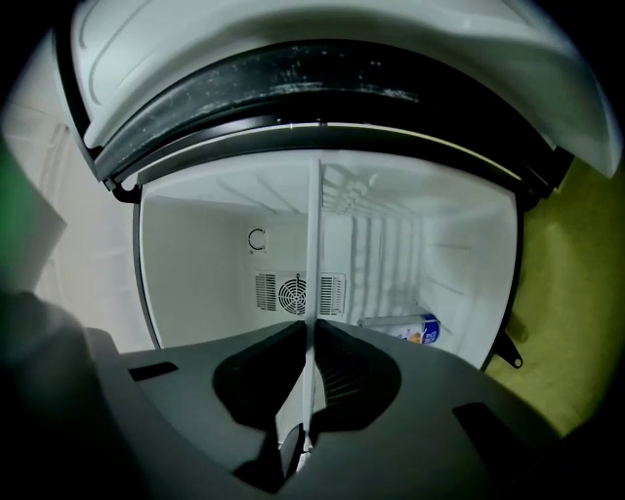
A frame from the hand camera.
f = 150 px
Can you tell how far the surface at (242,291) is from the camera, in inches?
The depth is 12.5 inches.
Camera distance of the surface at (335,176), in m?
Maybe 0.120 metres.
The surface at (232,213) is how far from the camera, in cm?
Close to 25.7 centimetres.
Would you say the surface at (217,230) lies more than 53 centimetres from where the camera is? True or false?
False
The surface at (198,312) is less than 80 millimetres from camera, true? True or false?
False
